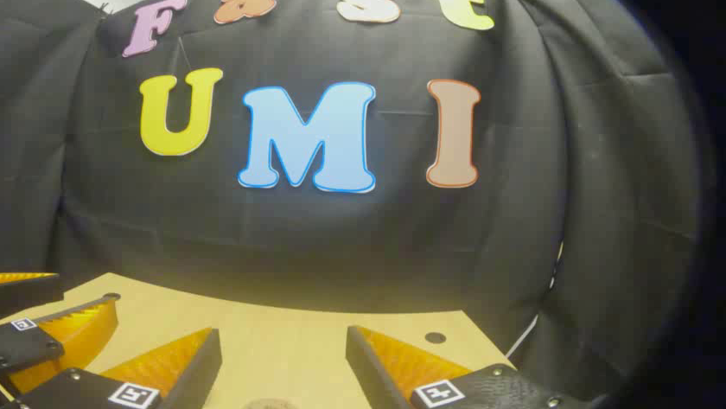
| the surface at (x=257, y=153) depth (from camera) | 0.662 m. |
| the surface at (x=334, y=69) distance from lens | 0.657 m. |
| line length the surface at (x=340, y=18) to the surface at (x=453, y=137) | 0.500 m. |
